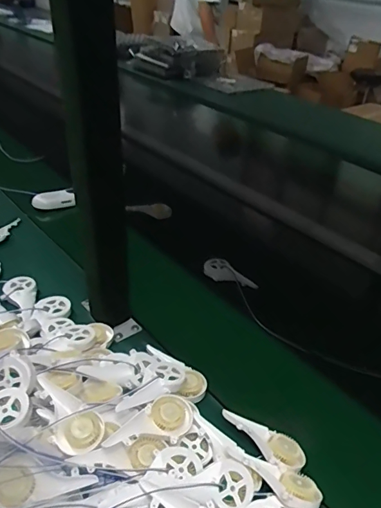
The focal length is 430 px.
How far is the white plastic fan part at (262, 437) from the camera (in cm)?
44.0
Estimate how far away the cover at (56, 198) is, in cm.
85.8
